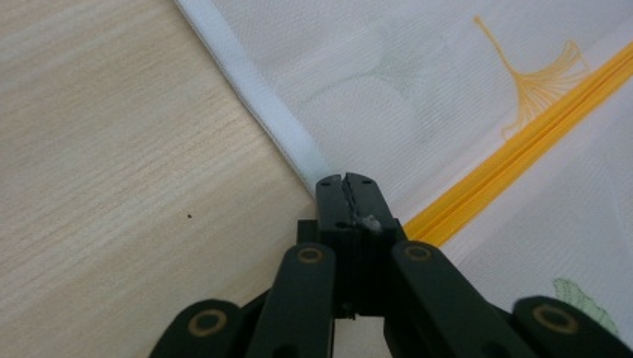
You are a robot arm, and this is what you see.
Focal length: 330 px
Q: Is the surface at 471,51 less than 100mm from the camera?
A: No
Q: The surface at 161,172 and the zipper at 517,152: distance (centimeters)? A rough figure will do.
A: Roughly 16cm in a straight line.
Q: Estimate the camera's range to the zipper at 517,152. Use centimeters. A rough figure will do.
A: Looks like 16cm.
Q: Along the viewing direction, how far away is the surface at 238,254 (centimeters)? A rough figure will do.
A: It's roughly 12cm from the lens.
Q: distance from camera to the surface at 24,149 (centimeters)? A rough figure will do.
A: The surface at 24,149 sits about 11cm away.
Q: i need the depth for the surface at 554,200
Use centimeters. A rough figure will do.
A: Depth: 16cm.
